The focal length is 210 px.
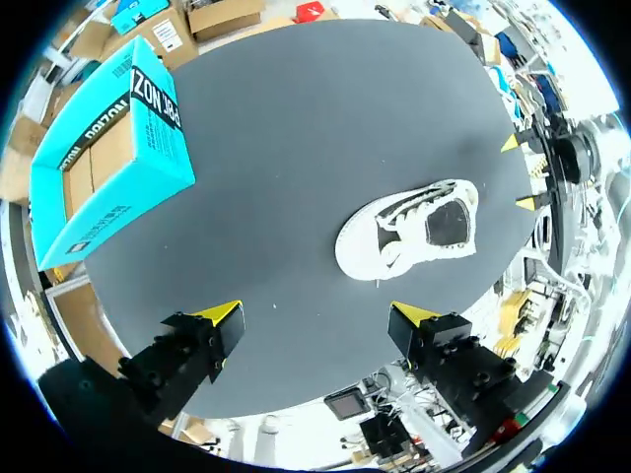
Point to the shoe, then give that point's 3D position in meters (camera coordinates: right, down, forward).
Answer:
[414,232], at (0.113, 0.001, 0.225)

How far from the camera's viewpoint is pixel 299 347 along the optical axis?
11.92 inches

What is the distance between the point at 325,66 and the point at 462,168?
1.049 ft

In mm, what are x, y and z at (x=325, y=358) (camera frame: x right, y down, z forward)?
(14, 220, 312)

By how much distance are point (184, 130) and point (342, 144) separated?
0.814ft

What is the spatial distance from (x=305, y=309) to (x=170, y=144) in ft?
0.97

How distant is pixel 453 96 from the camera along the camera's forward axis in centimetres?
31.6

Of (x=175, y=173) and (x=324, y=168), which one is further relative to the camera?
(x=324, y=168)

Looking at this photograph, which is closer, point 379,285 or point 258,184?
point 258,184

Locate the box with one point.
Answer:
(99, 168)

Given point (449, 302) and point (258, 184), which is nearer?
point (258, 184)

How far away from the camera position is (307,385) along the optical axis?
313 millimetres

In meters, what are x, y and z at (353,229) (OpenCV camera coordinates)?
(0.047, -0.003, 0.271)

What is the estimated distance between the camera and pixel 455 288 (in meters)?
0.34

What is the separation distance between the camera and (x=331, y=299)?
0.996 ft

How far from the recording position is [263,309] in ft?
0.95

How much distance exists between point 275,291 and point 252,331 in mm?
81

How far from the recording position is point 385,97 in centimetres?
29.2

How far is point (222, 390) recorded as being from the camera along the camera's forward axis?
0.947ft
